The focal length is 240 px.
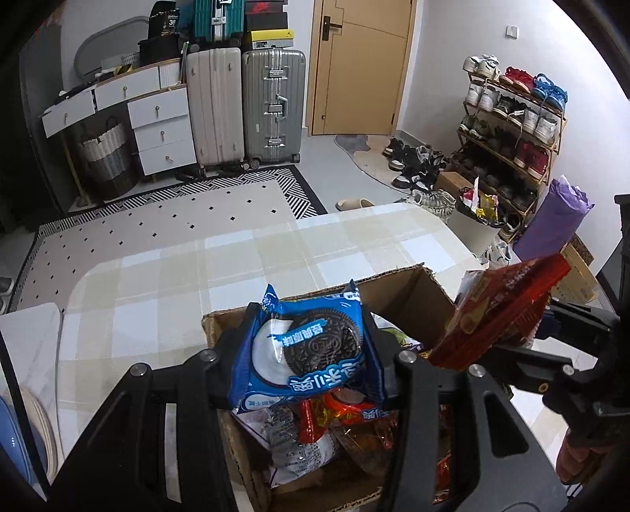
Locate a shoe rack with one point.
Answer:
(510, 127)

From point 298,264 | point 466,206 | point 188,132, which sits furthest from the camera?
point 188,132

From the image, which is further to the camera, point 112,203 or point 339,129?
point 339,129

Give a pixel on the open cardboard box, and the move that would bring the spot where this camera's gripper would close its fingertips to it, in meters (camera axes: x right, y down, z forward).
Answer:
[409, 291], offset (0.117, 0.018, 0.135)

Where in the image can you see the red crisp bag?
(500,310)

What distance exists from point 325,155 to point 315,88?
2.578 ft

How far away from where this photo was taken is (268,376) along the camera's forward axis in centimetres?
8.3

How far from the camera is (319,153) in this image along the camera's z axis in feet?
6.931

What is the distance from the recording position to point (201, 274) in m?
0.369

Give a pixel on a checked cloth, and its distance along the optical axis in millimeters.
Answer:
[236,268], 387 millimeters

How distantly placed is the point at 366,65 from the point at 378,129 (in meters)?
0.848

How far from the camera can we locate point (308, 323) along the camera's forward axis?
0.315 feet

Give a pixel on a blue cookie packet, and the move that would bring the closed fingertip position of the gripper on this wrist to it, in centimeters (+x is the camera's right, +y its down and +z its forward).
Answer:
(310,350), offset (0.0, 0.6, -4.2)

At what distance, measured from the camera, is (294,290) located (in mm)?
367

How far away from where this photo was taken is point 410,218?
536 mm

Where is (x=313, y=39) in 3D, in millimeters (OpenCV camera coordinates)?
(27, -1961, 1670)

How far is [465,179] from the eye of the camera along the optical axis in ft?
5.113

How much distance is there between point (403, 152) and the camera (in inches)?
82.36

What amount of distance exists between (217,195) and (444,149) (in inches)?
88.88

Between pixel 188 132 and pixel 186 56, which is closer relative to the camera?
pixel 186 56

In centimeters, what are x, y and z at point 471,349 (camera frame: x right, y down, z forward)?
(10.9, 6.9, 12.6)

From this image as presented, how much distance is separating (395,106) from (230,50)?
2122 mm
